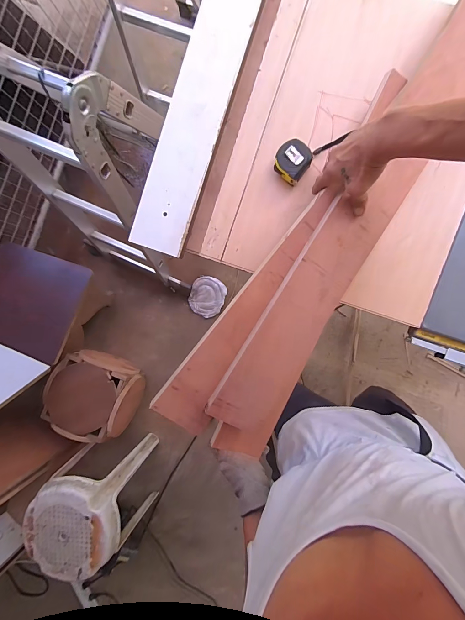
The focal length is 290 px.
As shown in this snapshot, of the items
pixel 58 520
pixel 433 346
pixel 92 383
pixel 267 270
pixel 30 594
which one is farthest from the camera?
pixel 30 594

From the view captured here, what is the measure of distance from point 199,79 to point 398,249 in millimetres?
484

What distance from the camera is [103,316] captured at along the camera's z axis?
1487 millimetres

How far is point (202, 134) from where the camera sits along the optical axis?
556mm

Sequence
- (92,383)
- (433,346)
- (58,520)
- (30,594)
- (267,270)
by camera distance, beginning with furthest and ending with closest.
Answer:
(30,594) > (92,383) > (58,520) > (433,346) > (267,270)

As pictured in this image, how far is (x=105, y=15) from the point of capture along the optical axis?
1.169 m

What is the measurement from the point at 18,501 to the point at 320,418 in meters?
1.313

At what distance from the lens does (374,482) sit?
346mm

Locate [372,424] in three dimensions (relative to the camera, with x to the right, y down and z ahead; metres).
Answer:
(0.275, 0.224, 0.572)

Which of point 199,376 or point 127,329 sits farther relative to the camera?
point 127,329

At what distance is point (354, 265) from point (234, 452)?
394 millimetres

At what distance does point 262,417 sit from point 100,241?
1133 millimetres

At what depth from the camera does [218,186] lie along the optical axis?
1.922 ft

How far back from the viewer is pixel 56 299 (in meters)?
1.206

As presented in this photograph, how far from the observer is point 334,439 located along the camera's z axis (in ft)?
1.844

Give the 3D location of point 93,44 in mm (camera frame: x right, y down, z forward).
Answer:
(-572, -1089, 1201)

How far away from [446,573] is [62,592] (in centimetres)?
204.0

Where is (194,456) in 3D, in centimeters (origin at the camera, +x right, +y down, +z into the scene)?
(-18.0, 69.1, 137.7)

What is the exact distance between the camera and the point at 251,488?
49.9 cm

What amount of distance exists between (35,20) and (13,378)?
1.276 meters

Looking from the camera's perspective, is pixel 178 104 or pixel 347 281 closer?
pixel 347 281

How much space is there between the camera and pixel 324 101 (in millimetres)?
543

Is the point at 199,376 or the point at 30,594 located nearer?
the point at 199,376
